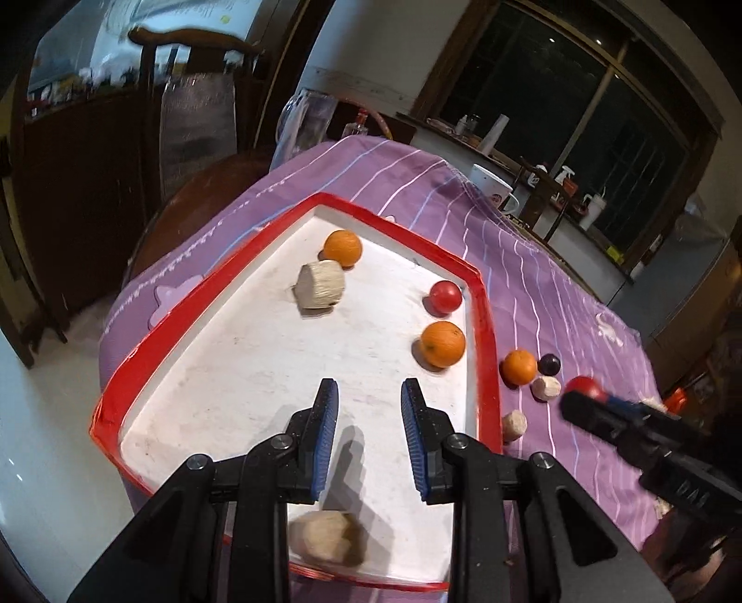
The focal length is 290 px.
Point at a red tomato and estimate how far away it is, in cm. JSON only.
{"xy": [446, 298], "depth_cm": 25.2}
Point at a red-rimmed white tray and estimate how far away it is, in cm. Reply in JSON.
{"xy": [217, 380], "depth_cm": 14.5}
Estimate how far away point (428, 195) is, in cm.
46.6
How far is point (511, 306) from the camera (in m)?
0.339
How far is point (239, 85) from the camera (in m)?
0.526
